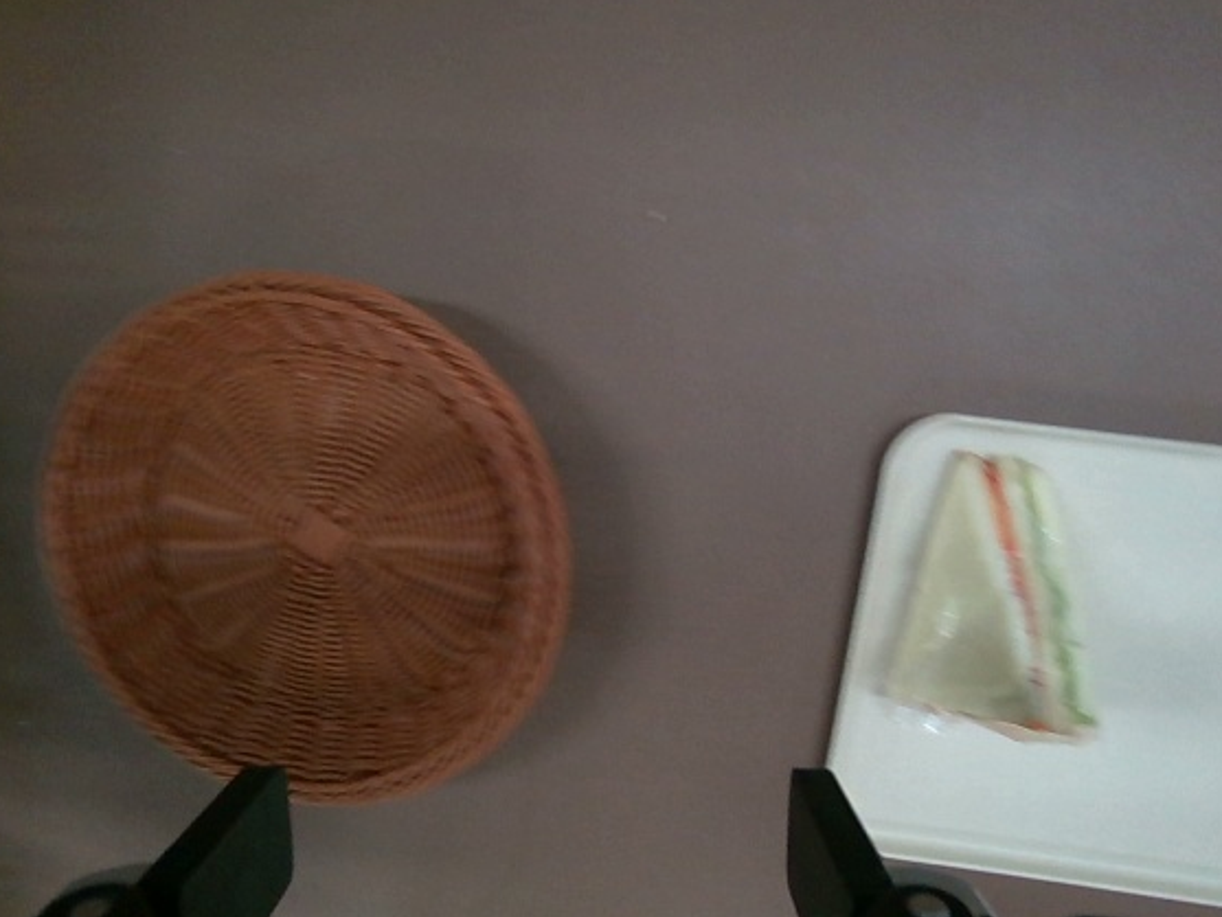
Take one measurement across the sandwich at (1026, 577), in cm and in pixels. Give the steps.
True span ≈ 13.3 cm
Edges: (982, 723), (1052, 495)
Apparent span = sqrt((1052 - 982)^2 + (723 - 495)^2) = 239 px
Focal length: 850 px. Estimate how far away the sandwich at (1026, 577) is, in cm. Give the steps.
Depth = focal length * true span / apparent span = 850 * 13.3 / 239 = 47.3 cm
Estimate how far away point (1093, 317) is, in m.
0.438
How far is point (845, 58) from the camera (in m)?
0.424
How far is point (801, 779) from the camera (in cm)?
14.2
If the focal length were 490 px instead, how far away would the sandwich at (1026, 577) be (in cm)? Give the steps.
Depth = focal length * true span / apparent span = 490 * 13.3 / 239 = 27.3 cm
